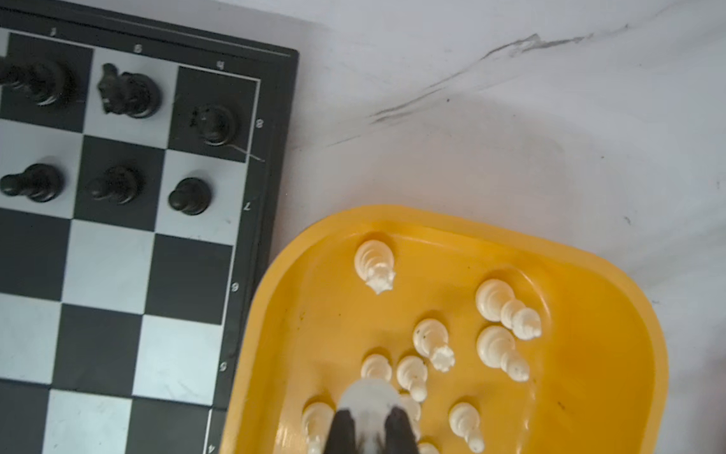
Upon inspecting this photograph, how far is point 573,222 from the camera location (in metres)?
0.23

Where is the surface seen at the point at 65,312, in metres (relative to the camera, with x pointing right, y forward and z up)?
(-0.133, 0.196, -0.035)

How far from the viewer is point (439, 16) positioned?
20.9cm

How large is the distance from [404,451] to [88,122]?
0.18 m

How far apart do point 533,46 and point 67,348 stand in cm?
26.1

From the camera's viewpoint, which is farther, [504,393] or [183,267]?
[504,393]

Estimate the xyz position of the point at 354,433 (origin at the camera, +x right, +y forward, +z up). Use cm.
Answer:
(-0.2, 8.8, -3.8)

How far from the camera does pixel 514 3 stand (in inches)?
8.30

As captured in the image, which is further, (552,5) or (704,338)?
(704,338)

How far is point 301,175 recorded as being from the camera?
215 millimetres

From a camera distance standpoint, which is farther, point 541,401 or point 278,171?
point 541,401

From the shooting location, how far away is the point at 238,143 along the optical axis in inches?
7.54

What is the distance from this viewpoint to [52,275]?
19.4cm

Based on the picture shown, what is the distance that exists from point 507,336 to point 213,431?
149 mm

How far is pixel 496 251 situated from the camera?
220 mm

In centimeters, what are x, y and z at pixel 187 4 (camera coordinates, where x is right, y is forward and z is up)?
(-8.5, 20.0, 10.1)

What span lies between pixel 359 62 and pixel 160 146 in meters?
0.10

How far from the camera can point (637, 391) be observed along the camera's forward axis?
0.18m

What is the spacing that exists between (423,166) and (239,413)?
0.13 m

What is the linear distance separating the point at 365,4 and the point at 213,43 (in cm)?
7.6

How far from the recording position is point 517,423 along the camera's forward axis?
9.35 inches
